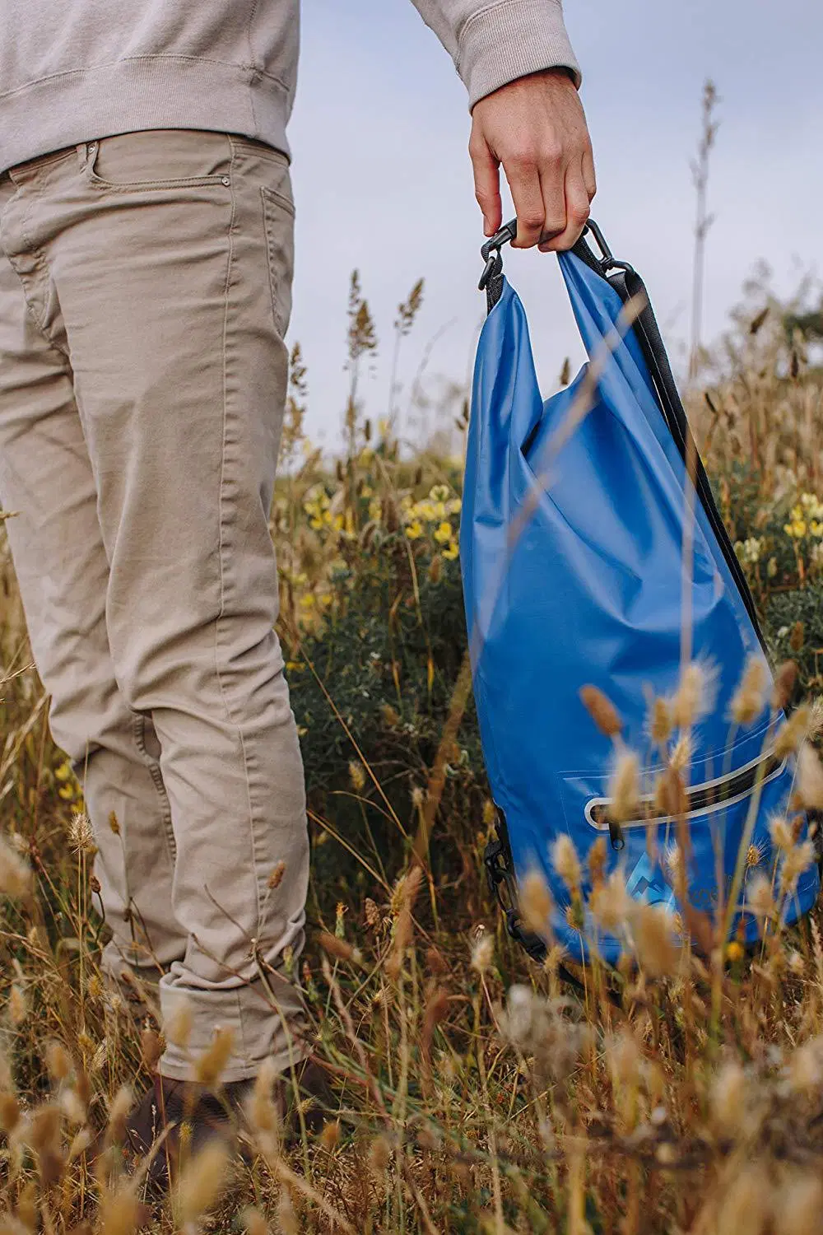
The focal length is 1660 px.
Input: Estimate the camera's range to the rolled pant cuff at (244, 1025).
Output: 164 centimetres
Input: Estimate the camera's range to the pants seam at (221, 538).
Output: 162 centimetres
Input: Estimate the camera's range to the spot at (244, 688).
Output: 165 centimetres
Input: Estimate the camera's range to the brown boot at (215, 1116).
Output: 165 centimetres
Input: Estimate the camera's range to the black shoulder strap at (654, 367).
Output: 167 centimetres
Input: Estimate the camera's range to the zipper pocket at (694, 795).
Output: 152 centimetres
